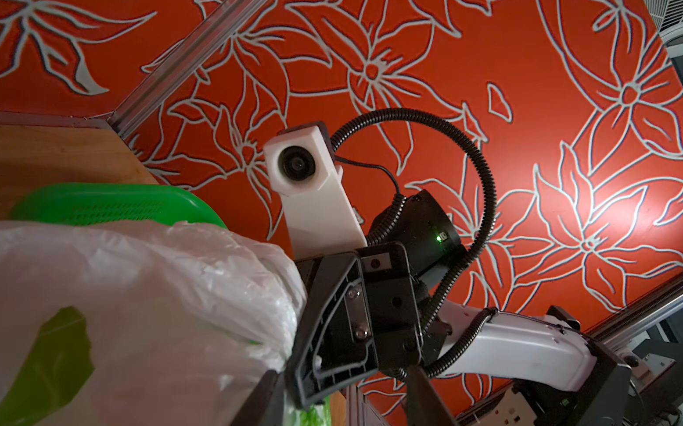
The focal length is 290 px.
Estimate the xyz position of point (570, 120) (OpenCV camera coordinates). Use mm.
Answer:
(464, -175, 592)

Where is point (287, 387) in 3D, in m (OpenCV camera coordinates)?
(-0.020, 0.060, 0.107)

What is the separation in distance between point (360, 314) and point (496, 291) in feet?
2.06

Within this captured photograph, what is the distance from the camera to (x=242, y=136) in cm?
61.7

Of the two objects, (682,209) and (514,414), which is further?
(682,209)

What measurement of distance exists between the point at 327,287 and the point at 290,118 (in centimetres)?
52.0

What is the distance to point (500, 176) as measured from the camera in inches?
24.41

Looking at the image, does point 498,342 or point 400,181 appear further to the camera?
point 400,181

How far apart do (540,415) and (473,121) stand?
1.554 ft

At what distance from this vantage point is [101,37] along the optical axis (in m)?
0.42

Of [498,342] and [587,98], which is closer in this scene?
[498,342]

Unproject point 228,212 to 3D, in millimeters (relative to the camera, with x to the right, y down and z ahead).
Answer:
(-247, -1, 652)

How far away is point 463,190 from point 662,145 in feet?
1.34

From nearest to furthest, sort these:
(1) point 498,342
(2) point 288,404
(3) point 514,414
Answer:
(2) point 288,404
(1) point 498,342
(3) point 514,414

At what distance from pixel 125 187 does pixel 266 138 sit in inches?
12.25

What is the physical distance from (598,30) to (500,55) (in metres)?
0.18

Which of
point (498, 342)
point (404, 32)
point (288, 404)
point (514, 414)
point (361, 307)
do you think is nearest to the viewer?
point (288, 404)

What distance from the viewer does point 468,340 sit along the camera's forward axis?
26.3cm

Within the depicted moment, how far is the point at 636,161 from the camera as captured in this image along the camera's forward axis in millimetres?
606

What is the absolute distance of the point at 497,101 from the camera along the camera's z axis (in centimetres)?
58.9

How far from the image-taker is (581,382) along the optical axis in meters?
0.31

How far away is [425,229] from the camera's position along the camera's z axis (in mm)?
255

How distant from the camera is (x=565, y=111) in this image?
58.9 centimetres
